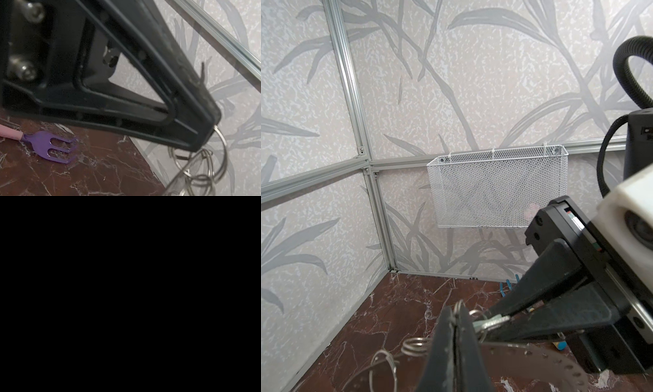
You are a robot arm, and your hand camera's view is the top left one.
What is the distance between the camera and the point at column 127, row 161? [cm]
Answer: 65.5 centimetres
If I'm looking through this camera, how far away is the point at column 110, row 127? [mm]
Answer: 93 millimetres
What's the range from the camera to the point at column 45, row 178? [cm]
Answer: 51.2 centimetres
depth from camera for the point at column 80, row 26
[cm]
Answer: 9.7 centimetres
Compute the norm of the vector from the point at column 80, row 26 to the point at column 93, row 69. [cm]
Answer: 2.2 centimetres
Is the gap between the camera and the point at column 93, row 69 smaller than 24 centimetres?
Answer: yes
